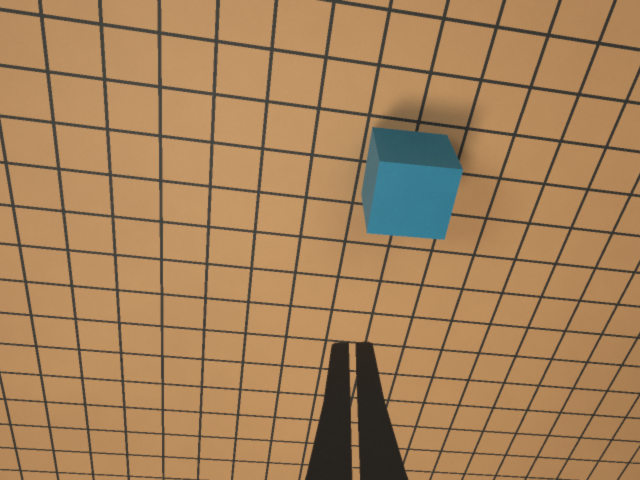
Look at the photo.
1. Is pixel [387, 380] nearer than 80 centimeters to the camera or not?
yes
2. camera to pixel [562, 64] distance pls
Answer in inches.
Its depth is about 8.9 inches.
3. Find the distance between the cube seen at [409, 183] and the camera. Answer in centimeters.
Approximately 21.9 centimeters.
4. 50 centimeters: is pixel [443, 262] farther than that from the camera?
no
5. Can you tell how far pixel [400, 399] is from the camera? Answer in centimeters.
Maybe 33.0 centimeters.
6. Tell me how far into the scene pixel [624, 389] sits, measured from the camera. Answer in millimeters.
329 millimeters from the camera.
